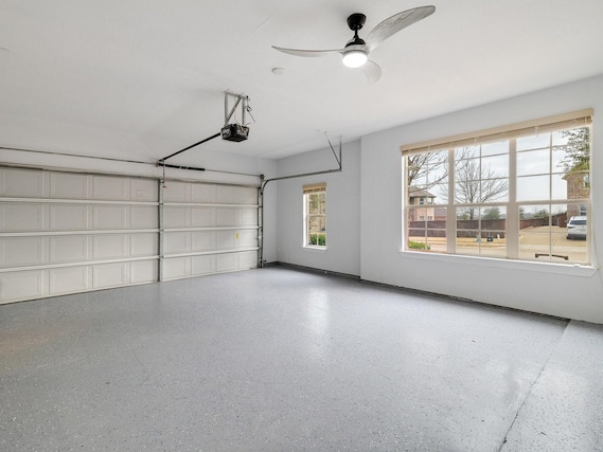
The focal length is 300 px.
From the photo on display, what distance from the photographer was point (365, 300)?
453 cm

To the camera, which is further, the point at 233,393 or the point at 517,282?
the point at 517,282

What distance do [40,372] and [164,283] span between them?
11.2 ft

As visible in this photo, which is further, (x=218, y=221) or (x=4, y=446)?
(x=218, y=221)

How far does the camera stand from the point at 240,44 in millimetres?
2688

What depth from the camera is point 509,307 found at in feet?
13.3

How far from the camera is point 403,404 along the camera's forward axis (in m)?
2.01

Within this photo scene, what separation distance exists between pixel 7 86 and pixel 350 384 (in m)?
4.92

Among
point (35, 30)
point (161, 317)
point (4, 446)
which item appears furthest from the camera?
point (161, 317)

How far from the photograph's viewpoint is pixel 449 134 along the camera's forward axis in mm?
4582

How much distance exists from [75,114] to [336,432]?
5.32 m

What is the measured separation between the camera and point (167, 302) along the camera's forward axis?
14.5 feet

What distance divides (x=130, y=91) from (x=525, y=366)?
16.4 feet

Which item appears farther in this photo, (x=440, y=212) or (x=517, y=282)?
(x=440, y=212)

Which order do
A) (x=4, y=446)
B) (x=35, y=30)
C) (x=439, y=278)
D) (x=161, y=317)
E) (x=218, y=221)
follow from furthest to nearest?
(x=218, y=221), (x=439, y=278), (x=161, y=317), (x=35, y=30), (x=4, y=446)

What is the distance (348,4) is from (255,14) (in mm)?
697

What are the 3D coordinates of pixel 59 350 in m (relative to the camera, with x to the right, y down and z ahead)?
(-2.28, 1.18, 2.73)

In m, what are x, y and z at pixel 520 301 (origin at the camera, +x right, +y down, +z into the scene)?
(2.84, 0.98, 3.97)

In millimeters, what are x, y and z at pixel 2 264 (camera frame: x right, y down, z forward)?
(-4433, 565, 4263)

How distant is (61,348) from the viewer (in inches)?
109

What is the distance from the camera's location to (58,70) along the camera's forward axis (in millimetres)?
3076

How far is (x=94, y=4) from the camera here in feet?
7.02

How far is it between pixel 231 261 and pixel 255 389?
4.99m
